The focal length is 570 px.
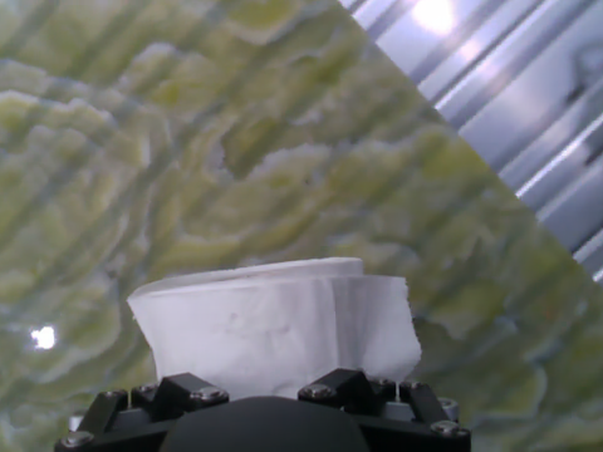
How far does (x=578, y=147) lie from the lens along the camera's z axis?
381 mm

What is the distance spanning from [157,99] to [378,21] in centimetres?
15.1

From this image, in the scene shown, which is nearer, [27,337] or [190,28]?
[190,28]

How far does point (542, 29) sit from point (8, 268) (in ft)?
1.270

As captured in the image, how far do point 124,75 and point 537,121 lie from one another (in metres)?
0.270

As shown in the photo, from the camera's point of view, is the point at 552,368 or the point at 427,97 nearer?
the point at 427,97

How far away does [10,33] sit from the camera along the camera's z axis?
0.360m

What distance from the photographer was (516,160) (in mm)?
381

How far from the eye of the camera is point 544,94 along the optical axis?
37.5cm

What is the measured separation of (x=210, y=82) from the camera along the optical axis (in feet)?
1.206

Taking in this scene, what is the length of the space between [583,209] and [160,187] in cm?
28.2

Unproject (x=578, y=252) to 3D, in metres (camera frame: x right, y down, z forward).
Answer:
(0.185, 0.018, 0.391)

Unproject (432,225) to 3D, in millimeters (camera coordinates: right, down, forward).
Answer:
(88, 0, 385)

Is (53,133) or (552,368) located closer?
(53,133)

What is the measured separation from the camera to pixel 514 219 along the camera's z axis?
1.266 ft

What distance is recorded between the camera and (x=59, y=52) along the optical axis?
1.190ft

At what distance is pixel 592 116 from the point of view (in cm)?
37.7

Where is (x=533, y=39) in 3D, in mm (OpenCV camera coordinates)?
(147, -119, 369)

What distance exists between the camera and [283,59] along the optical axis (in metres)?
0.366

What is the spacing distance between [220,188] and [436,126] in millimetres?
148

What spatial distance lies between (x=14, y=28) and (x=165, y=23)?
98 mm
